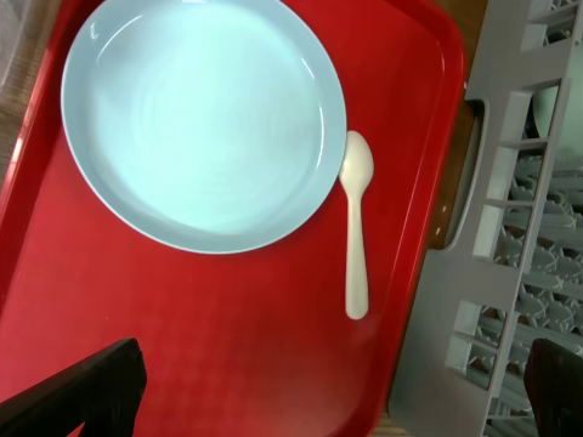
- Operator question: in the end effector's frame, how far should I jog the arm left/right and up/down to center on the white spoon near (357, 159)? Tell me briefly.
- Shift 0.016 m to the right and 0.026 m down.
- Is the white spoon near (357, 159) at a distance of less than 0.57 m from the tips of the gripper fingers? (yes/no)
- Yes
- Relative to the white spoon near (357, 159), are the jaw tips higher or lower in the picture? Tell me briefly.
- The jaw tips are lower in the picture.
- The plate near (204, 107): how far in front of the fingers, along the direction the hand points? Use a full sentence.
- Along where the gripper points, the separation between its tips and the plate near (204, 107) is 0.212 m.
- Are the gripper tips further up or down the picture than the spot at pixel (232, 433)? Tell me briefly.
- The gripper tips are further up in the picture.
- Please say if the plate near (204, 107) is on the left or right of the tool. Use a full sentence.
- To center on the plate near (204, 107), the arm must translate left.
